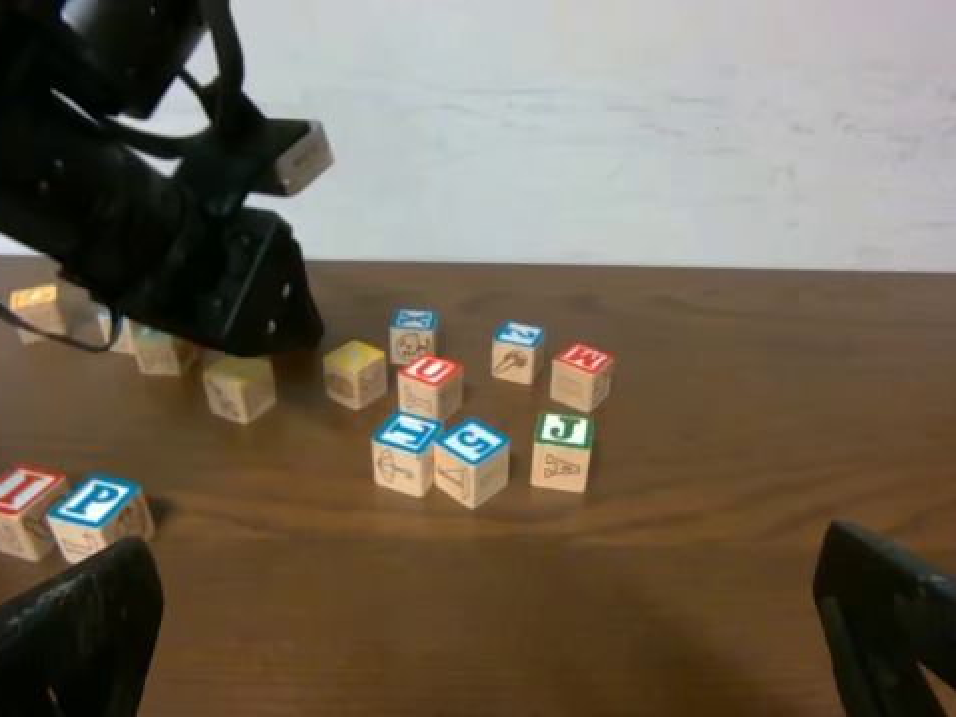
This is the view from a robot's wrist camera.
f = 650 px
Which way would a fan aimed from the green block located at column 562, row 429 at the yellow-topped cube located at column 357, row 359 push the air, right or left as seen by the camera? left
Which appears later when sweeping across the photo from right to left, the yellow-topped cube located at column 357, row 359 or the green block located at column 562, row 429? the yellow-topped cube
